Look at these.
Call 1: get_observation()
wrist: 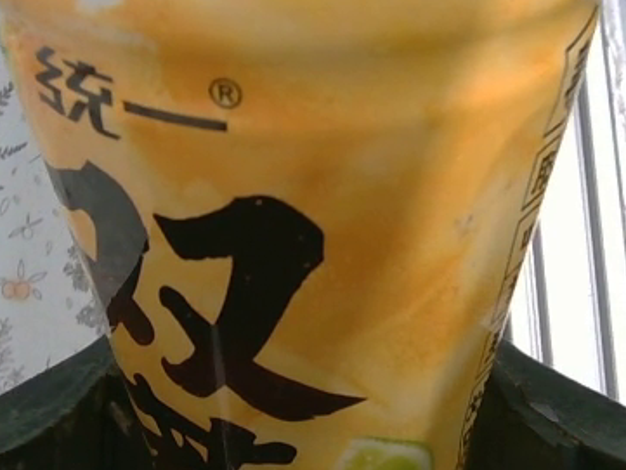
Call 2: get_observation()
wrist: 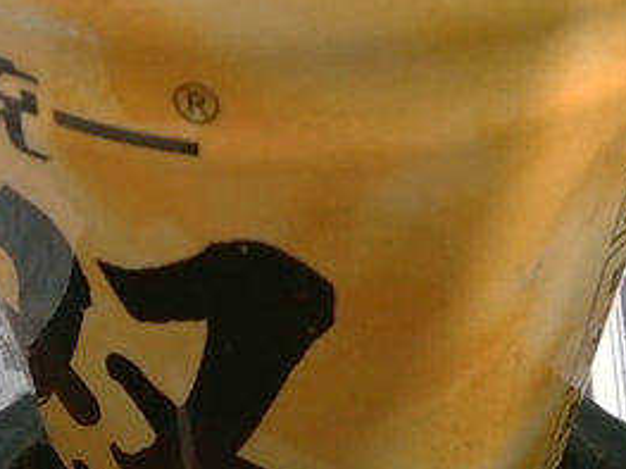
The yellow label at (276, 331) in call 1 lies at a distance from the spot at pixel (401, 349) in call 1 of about 1.3 centimeters.
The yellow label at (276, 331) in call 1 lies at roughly 6.5 centimeters from the camera.
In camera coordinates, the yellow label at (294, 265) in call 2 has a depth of 5.6 centimeters.
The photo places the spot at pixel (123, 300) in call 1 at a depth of 7.2 centimeters.
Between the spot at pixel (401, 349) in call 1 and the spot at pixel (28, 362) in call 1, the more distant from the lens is the spot at pixel (28, 362) in call 1.
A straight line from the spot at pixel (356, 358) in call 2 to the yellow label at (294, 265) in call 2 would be 0.9 centimeters long.
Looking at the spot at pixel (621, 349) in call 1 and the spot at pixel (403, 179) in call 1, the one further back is the spot at pixel (621, 349) in call 1.
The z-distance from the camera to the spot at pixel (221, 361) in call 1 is 6.9 centimeters.
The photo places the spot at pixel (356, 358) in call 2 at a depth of 6.2 centimeters.
